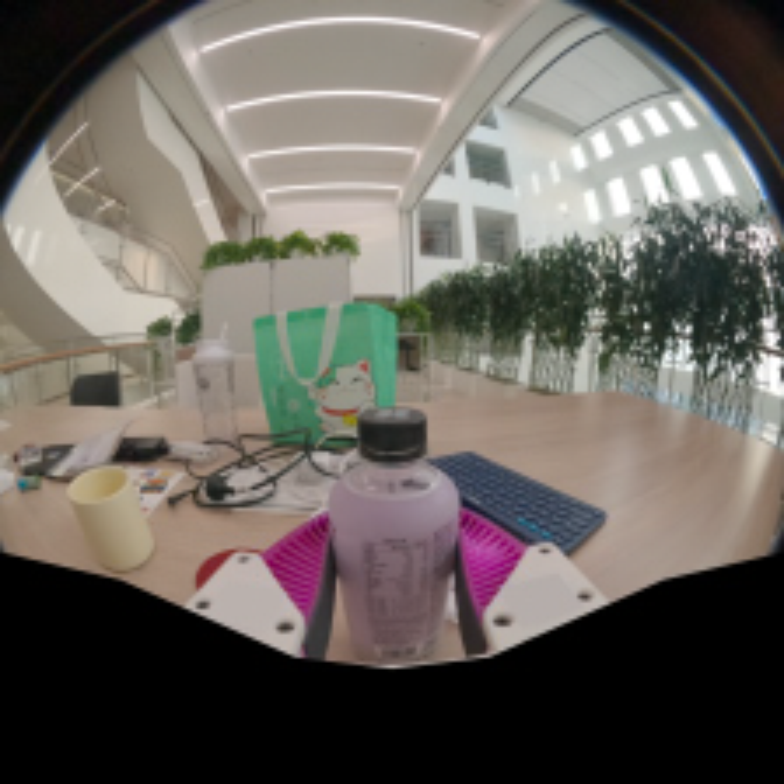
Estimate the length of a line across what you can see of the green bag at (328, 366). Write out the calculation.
Physical size ≈ 22.1 cm
Edge pixels: (321, 310), (338, 432)
Size in the image = √((338 − 321)² + (432 − 310)²) = 123 px
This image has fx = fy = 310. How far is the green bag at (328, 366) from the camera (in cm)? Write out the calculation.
Depth = focal length × physical size / size in the image = 310 × 22.1 / 123 = 55.7 cm
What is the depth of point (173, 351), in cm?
282.3
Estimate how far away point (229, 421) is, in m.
0.55
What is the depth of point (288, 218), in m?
6.95
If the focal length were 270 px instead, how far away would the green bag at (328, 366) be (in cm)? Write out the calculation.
Depth = focal length × physical size / size in the image = 270 × 22.1 / 123 = 48.5 cm
